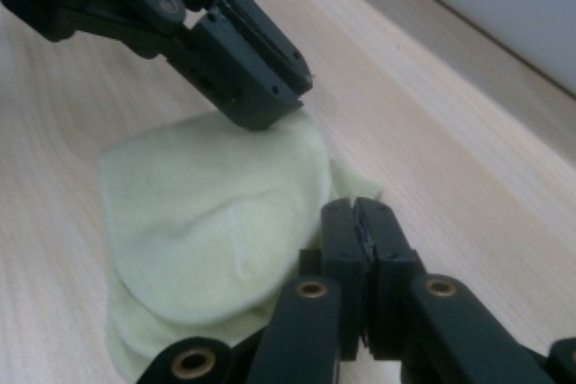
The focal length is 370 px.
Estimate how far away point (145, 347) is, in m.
0.107
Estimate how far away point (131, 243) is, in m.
0.132
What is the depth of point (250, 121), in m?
0.126
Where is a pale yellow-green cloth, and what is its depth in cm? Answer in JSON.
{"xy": [218, 191], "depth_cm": 13.8}
